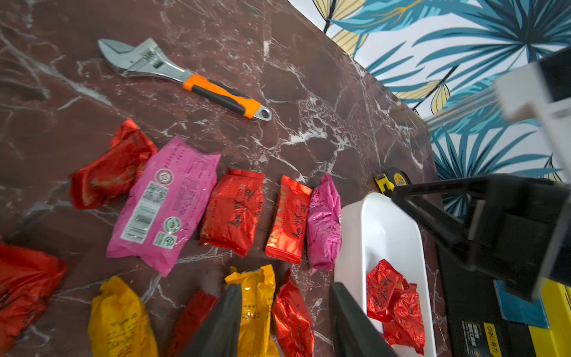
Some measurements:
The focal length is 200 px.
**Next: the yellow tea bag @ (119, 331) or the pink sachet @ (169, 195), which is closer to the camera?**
The yellow tea bag.

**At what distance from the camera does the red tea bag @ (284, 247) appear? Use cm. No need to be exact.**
Roughly 26 cm.

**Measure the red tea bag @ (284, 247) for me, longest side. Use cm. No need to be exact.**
Roughly 10 cm.

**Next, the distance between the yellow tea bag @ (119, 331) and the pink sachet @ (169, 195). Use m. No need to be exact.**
Roughly 0.10 m.

